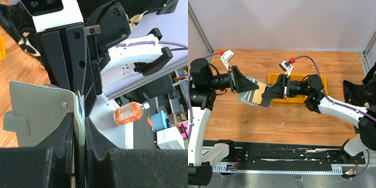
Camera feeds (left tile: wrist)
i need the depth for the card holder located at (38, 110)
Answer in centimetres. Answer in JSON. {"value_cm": 17.7}
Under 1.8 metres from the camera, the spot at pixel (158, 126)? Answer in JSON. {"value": false}
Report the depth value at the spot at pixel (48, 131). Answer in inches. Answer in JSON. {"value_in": 7.1}
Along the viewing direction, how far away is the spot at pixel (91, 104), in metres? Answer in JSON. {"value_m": 0.228}
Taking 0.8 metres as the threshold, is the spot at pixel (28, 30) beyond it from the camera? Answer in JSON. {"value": false}
